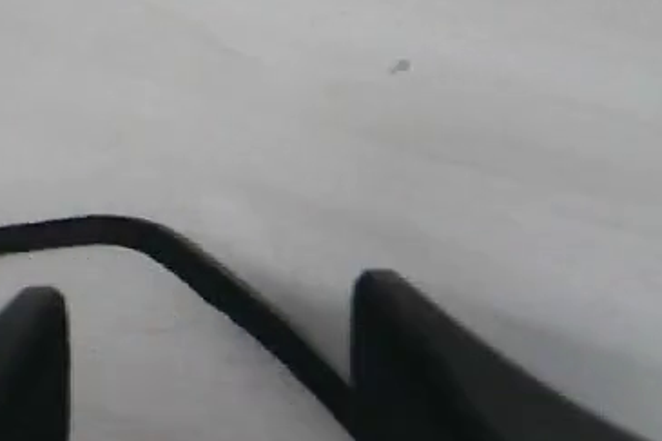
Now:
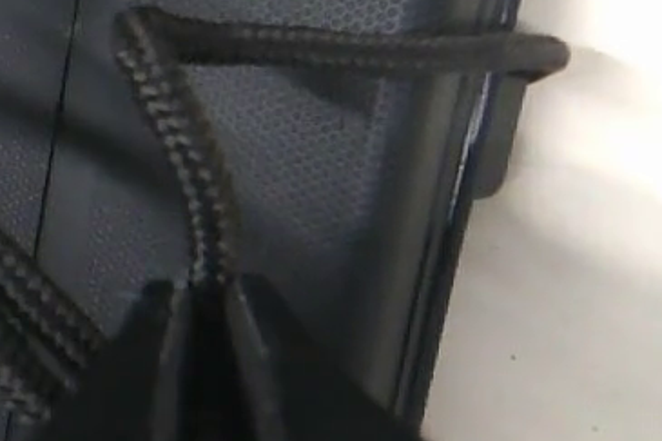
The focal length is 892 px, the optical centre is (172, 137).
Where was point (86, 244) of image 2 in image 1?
out of view
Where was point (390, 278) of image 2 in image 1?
out of view
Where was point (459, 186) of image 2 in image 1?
out of view
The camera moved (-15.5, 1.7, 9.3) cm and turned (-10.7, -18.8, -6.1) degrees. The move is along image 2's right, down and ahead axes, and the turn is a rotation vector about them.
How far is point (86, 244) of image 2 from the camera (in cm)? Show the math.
Match in image 1: out of view, so can't triangulate
Depth by eye ~ 18.6 cm
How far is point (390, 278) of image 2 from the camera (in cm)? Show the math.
Match in image 1: out of view, so can't triangulate
Depth by eye ~ 16.1 cm
